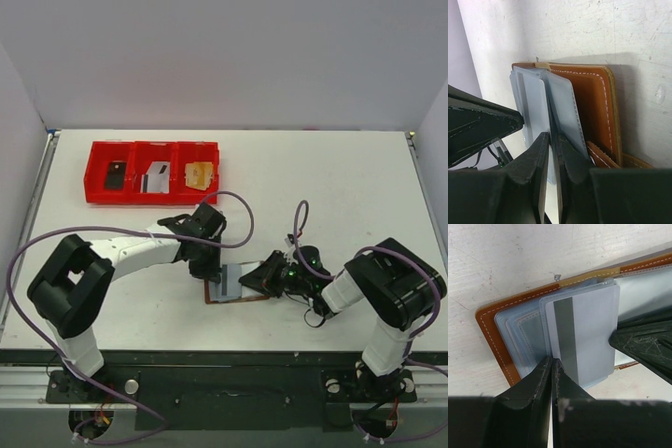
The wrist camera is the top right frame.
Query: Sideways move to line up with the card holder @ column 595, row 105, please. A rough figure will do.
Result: 0.02 meters to the right
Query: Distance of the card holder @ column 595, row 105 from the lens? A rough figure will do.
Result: About 0.10 meters
